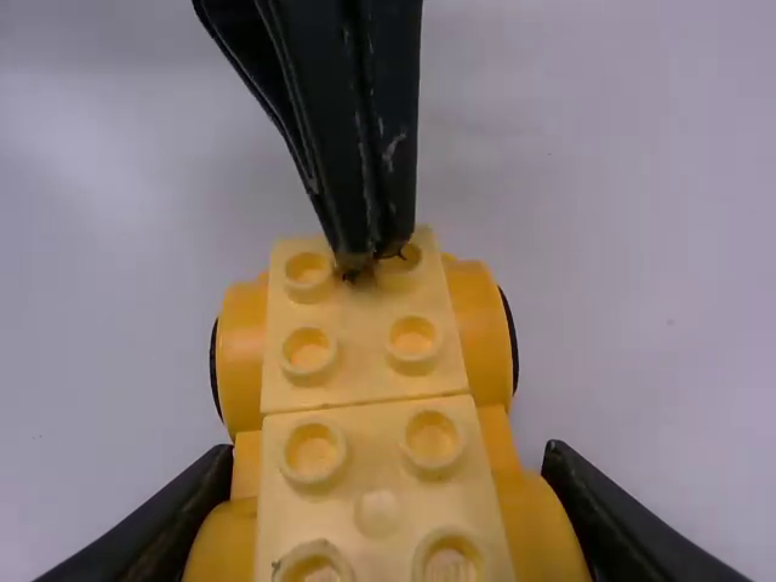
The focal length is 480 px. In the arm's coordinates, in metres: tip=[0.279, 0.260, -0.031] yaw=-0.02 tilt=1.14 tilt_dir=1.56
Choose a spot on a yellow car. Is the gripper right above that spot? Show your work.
Yellow car: at (365, 365)
Spot straight below the gripper: (392, 470)
Offset right in the image ≈ -0.003 m
Offset up in the image ≈ 0.007 m
Image right, in the arm's axes = (cos(yaw), sin(yaw)) = (cos(-0.02), sin(-0.02)) = (1.000, -0.020)
Image up, in the arm's axes = (-sin(yaw), cos(yaw)) = (0.020, 1.000)
Move = offset right × image right + offset up × image up = -0.003 × (1.000, -0.020) + 0.007 × (0.020, 1.000) = (-0.003, 0.007) m
New position = tip + move = (0.279, 0.260) + (-0.003, 0.007) = (0.276, 0.267) m
Length of the move = √((-0.003)² + 0.007²) = 0.008 m
Lined up (within 0.02 m)? 0.008 < 0.02, so yes
